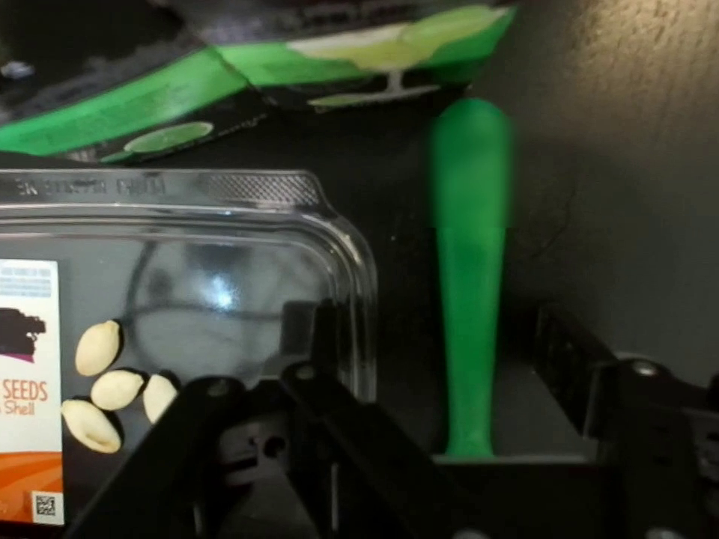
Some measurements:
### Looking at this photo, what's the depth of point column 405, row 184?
Around 17.1 centimeters

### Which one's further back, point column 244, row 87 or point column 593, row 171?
Point column 593, row 171

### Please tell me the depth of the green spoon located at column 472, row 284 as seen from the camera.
Around 16.5 centimeters

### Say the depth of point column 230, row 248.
Around 17.5 centimeters

